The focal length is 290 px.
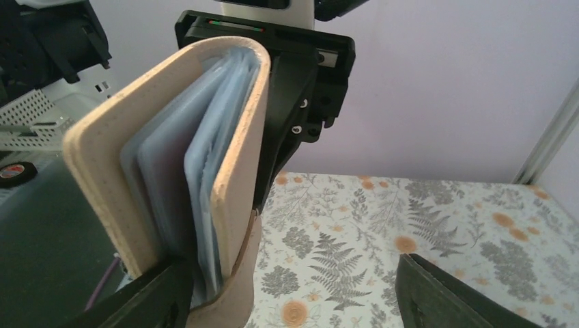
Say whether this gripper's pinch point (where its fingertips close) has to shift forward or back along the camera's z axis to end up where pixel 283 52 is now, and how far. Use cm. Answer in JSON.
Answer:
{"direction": "forward", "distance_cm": 5.4}

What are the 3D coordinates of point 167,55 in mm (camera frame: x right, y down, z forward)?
(-260, -234, 615)

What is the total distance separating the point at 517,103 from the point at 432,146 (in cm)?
18.9

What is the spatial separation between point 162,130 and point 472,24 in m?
0.655

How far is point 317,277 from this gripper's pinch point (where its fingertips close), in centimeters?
43.4

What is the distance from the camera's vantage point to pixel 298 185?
0.689 metres

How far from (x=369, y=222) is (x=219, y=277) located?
552mm

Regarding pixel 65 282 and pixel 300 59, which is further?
pixel 65 282

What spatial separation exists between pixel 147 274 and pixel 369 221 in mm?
572

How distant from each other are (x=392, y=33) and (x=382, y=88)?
11.2cm

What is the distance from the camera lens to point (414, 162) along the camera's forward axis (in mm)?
739

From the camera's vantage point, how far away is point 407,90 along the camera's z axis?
24.75 inches

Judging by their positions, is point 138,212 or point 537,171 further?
point 537,171

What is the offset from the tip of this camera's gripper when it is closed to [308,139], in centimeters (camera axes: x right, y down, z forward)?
(1.0, -5.2, 9.9)

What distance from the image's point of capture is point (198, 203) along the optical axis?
0.069 metres

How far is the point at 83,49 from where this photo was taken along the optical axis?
32.0 cm

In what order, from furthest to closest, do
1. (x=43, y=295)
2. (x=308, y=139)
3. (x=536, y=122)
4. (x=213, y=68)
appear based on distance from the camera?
(x=536, y=122) > (x=43, y=295) > (x=308, y=139) > (x=213, y=68)

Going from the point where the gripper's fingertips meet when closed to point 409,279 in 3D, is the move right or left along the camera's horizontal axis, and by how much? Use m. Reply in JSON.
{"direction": "right", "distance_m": 0.027}

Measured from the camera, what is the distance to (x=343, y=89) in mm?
177

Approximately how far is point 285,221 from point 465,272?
0.341 metres

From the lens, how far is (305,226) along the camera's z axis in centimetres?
58.8

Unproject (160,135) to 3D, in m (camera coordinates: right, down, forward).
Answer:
(-0.030, -0.007, 0.066)

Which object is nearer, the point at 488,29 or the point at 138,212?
the point at 138,212

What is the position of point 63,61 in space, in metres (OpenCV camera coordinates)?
(-0.237, -0.109, 0.302)

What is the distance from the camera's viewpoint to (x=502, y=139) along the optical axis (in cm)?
68.4

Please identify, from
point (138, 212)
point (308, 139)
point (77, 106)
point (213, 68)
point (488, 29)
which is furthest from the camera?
point (488, 29)

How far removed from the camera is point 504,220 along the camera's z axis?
0.614 meters
